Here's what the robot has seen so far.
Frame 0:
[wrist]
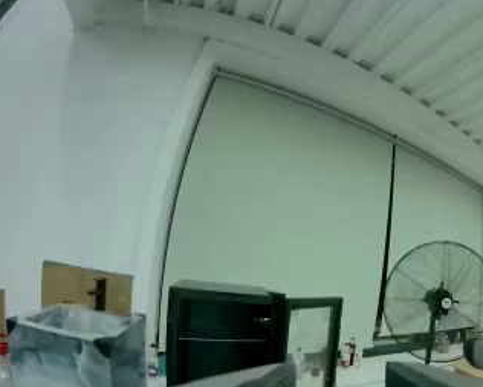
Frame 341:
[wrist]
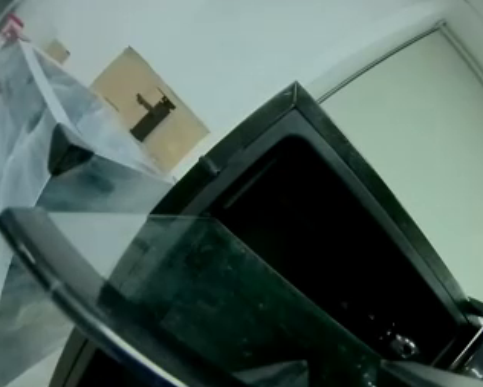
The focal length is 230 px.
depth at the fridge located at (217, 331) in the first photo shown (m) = 0.7
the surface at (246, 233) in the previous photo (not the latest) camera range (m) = 1.6
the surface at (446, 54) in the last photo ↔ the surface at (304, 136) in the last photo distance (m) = 1.6
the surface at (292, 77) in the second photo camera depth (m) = 0.9
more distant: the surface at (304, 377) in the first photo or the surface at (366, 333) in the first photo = surface at (366, 333) in the first photo
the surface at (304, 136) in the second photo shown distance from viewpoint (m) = 0.2
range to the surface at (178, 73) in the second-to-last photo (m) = 1.7
